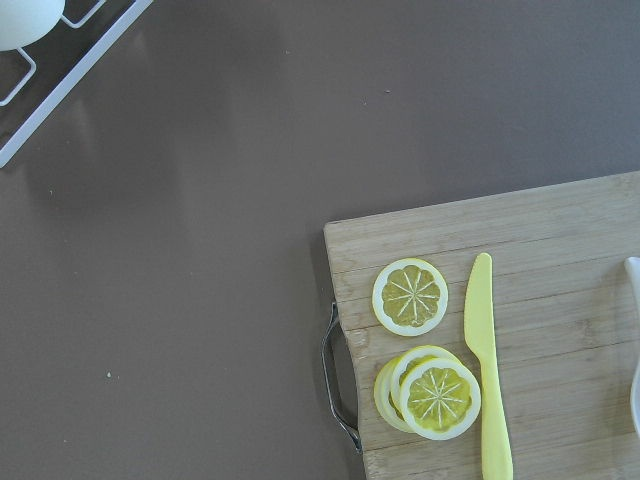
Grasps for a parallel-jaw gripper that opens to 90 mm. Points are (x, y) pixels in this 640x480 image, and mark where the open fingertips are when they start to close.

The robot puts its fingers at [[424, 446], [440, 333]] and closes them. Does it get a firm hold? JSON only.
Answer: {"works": true}

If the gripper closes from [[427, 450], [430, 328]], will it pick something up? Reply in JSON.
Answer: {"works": true}

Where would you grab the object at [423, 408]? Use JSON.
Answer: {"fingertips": [[411, 333], [449, 447]]}

